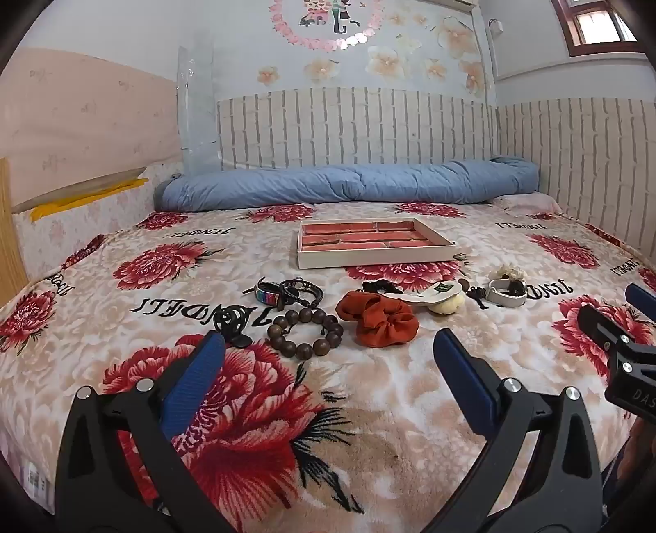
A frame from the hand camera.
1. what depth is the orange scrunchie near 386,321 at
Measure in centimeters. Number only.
29.2
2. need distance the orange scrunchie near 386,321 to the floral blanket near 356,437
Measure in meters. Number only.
0.149
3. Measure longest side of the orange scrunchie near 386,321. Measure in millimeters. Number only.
100
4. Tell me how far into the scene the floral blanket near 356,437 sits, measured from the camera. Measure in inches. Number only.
6.7
